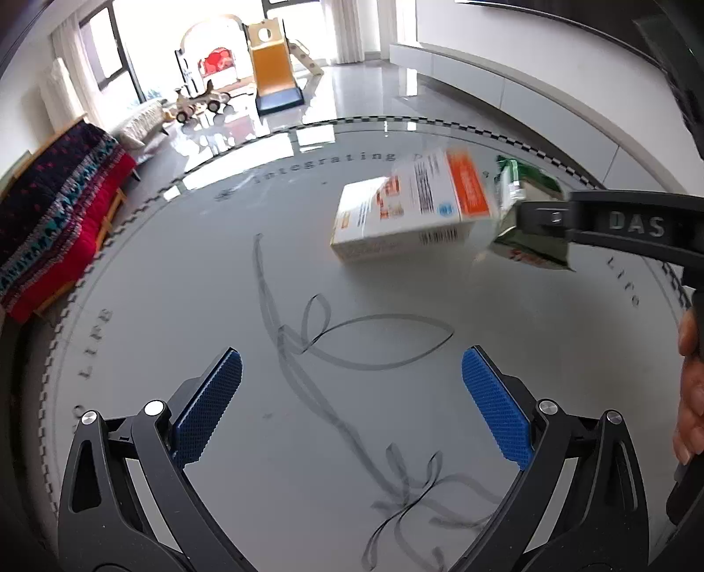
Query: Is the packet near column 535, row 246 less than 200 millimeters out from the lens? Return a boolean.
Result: True
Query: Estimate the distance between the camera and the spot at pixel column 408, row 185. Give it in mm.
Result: 192 millimeters
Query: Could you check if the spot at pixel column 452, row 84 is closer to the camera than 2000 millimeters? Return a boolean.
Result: True
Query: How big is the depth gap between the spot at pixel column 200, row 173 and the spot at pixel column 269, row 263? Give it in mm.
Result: 108 millimeters
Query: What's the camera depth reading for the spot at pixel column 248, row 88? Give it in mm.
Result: 2029 millimeters
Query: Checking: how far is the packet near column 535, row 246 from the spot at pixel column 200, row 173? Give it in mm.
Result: 395 millimeters
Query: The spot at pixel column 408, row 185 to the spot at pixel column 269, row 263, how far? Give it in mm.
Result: 124 millimeters
